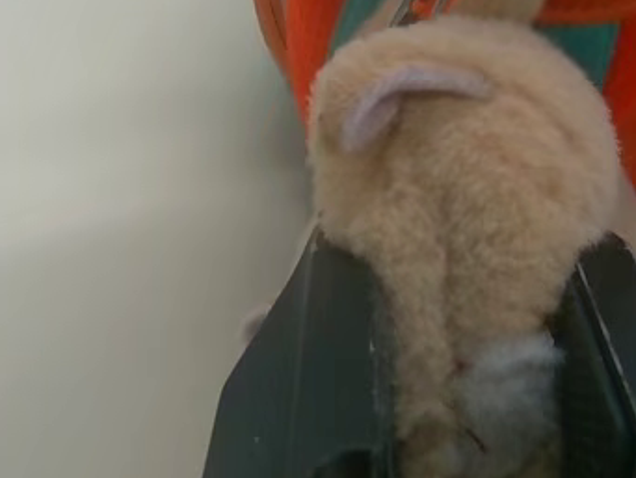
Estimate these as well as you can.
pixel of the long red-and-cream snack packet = Not in the image.
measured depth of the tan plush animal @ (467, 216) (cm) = 7.0
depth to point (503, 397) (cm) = 6.8
